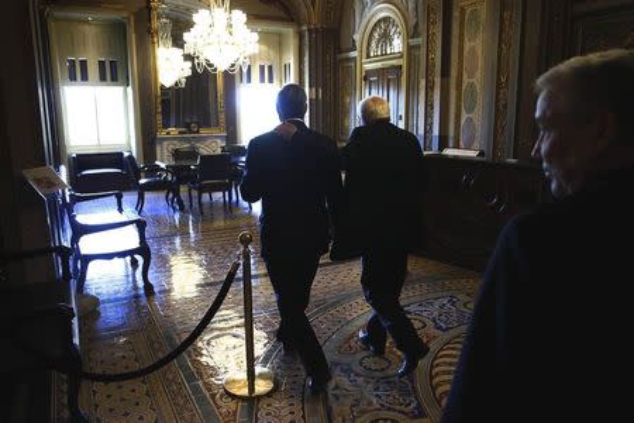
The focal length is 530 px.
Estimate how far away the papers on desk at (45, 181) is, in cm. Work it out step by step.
Edges: (22, 171), (67, 188)
Real span ≈ 29.4 cm
Span in the image = √((67 − 22)² + (188 − 171)²) = 48 px
Distance = focal length × real span / span in the image = 530 × 29.4 / 48 = 324.6 cm
